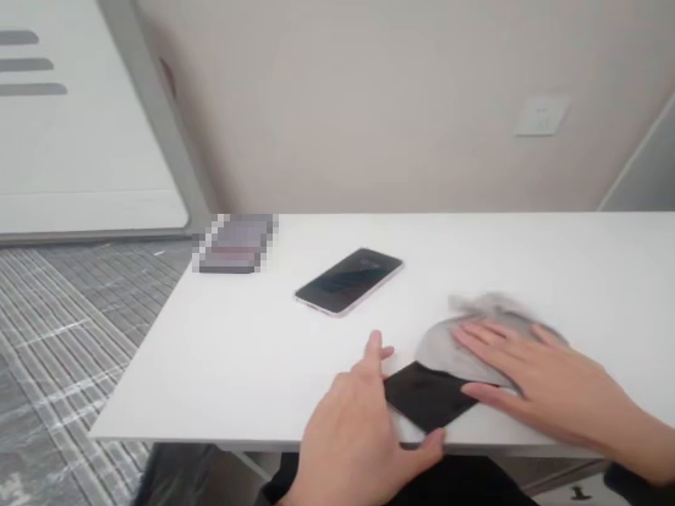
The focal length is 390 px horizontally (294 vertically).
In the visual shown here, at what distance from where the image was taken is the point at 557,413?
27.6cm

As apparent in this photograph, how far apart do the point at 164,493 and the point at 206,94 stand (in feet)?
3.07

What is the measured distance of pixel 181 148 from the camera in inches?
30.07

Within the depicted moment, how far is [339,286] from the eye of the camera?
0.46 meters

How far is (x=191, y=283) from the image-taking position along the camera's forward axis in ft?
1.62

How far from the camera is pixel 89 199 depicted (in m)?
0.82

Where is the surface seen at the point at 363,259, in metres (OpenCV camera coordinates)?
(0.035, 0.014, 0.503)

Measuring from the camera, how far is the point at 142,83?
0.68m

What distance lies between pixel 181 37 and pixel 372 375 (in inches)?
35.67

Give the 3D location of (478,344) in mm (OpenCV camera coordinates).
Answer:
(136, 118, 360)

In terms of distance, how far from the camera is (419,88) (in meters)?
0.97

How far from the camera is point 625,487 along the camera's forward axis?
24.8cm

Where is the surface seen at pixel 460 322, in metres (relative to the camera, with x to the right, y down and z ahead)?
(0.129, 0.098, 0.394)

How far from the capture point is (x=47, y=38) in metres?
0.64

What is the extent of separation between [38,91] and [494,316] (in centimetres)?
82.0
